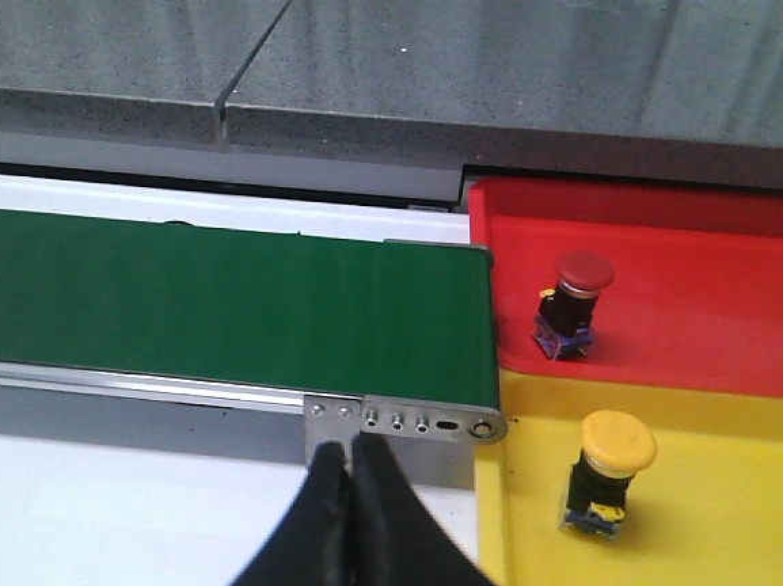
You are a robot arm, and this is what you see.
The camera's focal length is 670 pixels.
**If the camera swivels sideways, in which direction, right or left, does the yellow tray at (702,543) get centred before it is lost?**
right

**Splitting the image down the middle and listing items per half, on which half's list, left or right, does the yellow tray at (702,543) appear?**
right

**If a pan meant to centre the red button at (573,304) went the wrong way, which edge of the view would the red button at (573,304) drift toward, left or right?**
right

**For a grab at the centre of this view, which way should the robot correct to get the red button at (573,304), left or right?**
right

